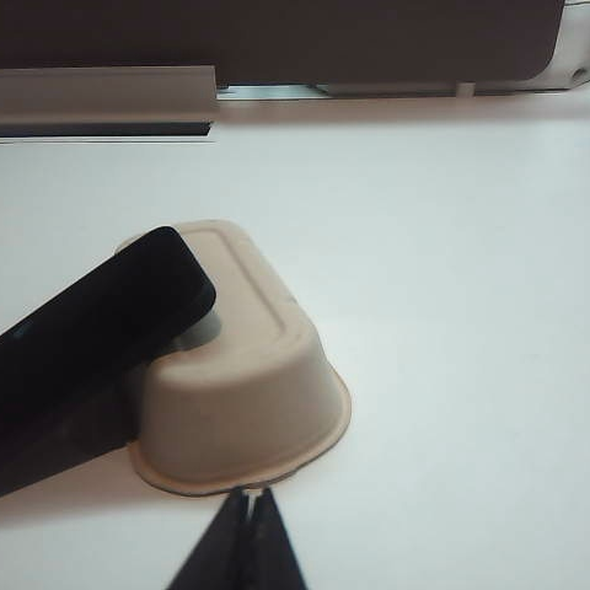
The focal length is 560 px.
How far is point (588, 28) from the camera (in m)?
0.786
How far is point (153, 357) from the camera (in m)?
0.247
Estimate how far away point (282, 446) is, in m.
0.255
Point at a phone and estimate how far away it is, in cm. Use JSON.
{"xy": [35, 406], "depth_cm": 23.9}
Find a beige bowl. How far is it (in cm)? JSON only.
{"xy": [245, 402], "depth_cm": 24.3}
